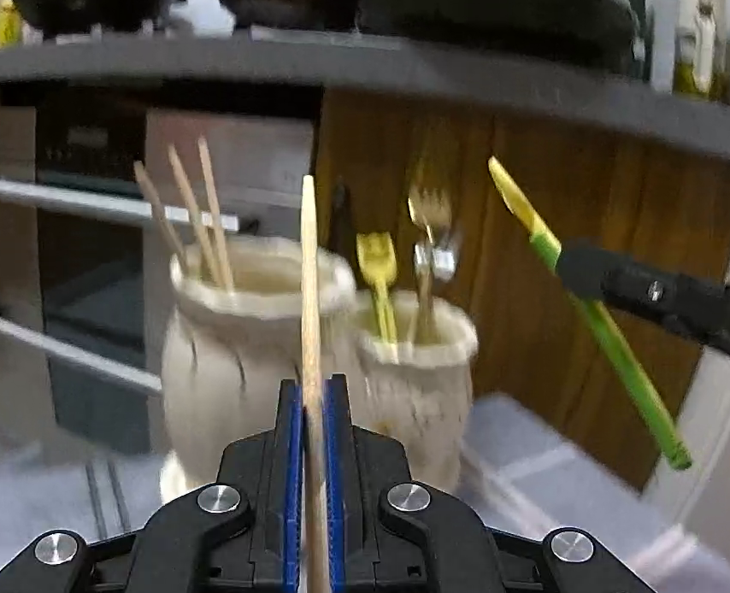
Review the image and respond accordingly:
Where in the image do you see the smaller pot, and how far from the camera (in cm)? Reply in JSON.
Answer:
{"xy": [423, 378], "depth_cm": 26.9}

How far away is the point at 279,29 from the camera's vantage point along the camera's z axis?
709 millimetres

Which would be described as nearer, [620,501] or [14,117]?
[620,501]

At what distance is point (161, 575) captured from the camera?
0.061 meters

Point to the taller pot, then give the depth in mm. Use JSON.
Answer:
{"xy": [231, 353], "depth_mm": 214}

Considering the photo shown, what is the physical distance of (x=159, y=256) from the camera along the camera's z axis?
0.592 m

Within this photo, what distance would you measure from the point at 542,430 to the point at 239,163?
1.305 ft

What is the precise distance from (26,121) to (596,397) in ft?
2.587

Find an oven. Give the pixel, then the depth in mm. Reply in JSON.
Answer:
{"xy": [94, 250], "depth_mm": 612}

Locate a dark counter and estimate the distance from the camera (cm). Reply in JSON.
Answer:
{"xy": [402, 62], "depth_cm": 44.1}

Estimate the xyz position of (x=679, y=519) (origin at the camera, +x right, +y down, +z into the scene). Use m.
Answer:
(0.321, 0.226, 0.429)

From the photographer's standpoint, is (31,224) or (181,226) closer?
(181,226)

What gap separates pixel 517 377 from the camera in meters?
0.541

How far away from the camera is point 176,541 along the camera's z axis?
0.224 ft

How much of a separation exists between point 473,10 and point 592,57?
12.5 centimetres

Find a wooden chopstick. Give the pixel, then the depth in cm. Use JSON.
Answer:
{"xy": [309, 284], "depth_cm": 16.0}

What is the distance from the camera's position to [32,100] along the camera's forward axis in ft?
2.064

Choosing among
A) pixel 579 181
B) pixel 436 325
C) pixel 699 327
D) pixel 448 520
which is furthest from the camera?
pixel 579 181

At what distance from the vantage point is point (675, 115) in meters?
0.400

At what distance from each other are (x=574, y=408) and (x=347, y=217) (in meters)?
0.320

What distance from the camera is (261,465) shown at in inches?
3.60

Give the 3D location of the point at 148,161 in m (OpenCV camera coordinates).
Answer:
(-0.248, -0.155, 0.555)

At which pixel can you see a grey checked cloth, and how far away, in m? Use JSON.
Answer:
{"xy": [564, 455], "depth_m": 0.390}
